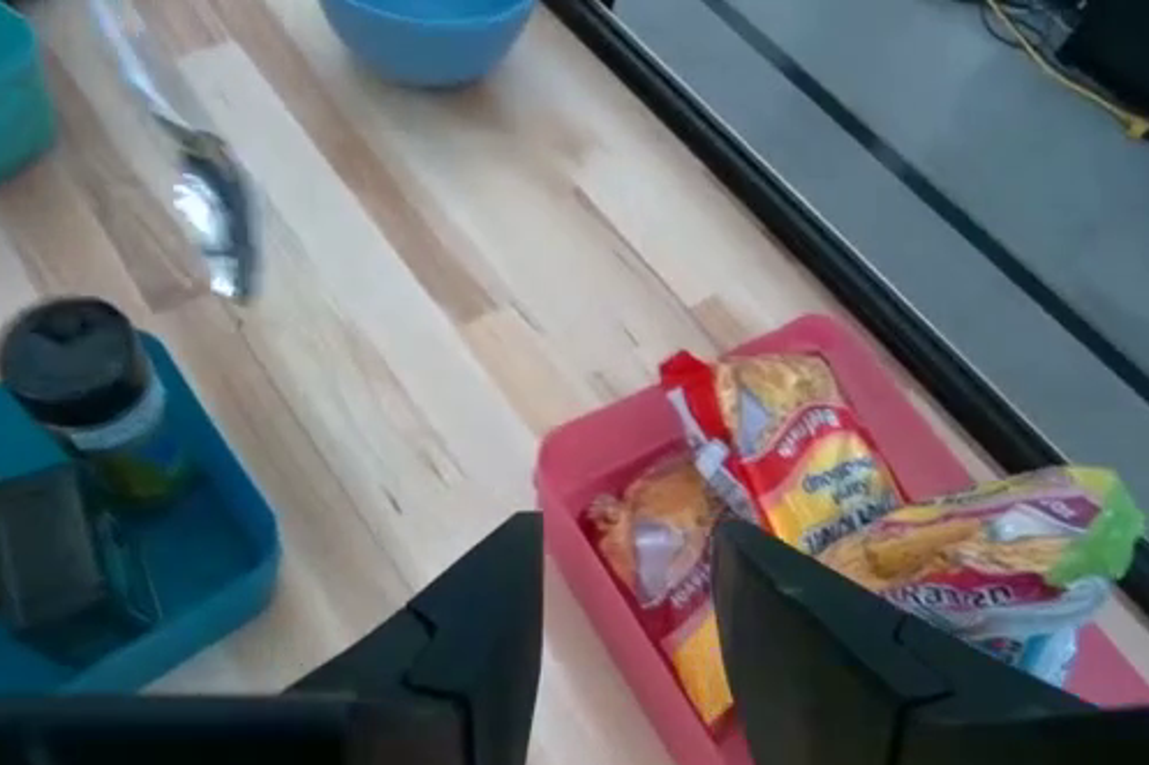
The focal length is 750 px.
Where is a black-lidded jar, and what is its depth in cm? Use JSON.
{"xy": [77, 370], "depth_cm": 25.8}
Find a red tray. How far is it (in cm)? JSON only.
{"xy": [604, 447], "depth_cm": 34.3}
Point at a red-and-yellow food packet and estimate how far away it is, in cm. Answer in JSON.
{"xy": [759, 403], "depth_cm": 32.5}
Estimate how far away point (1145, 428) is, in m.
1.68
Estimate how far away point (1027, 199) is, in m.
2.00
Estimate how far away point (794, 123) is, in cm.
199.4
